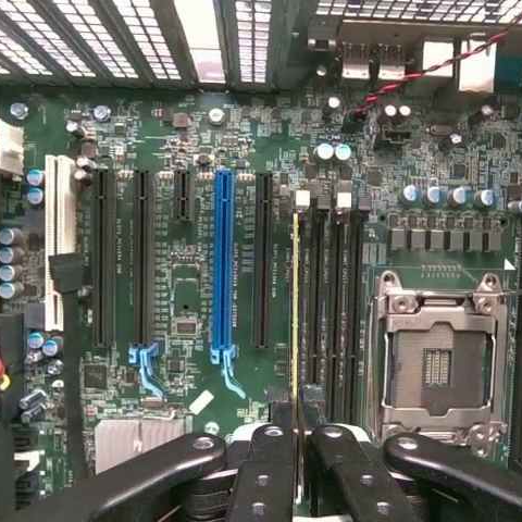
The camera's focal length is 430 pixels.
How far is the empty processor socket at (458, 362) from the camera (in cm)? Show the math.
Actual span ~ 7.0 cm
Edges: (377, 360), (504, 364)
Span in the image = sqrt((504 - 377)**2 + (364 - 360)**2) = 127 px
Distance from the camera = focal length * actual span / span in the image = 430 * 7.0 / 127 = 23.7 cm
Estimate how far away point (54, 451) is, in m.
0.23
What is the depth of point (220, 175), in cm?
21.4
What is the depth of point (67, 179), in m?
0.21
